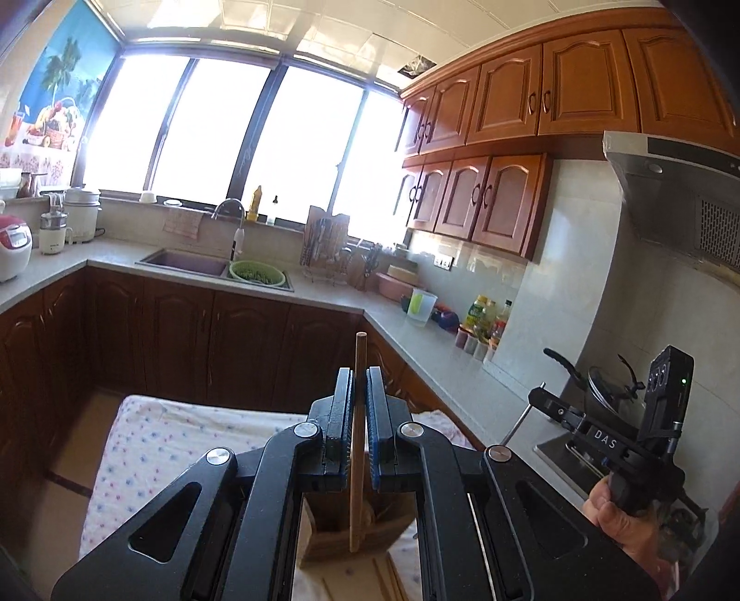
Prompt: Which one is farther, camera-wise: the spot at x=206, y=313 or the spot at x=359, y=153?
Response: spot at x=359, y=153

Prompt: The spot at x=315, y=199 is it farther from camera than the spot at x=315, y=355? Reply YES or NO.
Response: YES

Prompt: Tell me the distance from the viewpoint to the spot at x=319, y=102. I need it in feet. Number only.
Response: 5.4

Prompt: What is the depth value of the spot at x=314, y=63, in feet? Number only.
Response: 4.9

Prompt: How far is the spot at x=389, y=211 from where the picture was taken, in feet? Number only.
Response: 6.3

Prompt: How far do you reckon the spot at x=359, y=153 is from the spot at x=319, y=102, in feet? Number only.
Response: 1.6

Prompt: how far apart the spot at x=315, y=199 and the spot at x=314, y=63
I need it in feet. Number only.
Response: 3.5

